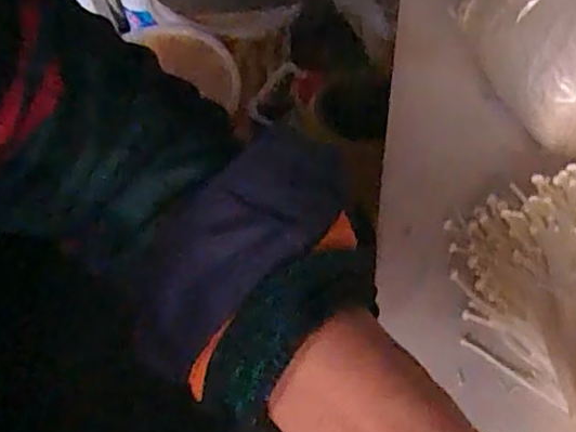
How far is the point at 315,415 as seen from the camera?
245 millimetres

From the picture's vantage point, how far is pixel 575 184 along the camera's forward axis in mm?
375

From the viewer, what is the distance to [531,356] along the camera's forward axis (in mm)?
354

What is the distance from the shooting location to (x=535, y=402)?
34.5 cm

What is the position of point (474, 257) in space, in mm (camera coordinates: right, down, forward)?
(117, 26, 394)

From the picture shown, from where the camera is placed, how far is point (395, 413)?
228 mm

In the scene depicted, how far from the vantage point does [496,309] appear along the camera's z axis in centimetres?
37.3

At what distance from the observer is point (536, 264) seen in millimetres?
355

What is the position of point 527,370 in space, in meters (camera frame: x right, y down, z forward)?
(0.139, 0.089, 0.355)

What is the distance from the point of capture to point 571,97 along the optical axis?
0.385m

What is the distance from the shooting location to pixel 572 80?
15.10 inches

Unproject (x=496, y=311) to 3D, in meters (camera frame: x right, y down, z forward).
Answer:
(0.125, 0.057, 0.373)
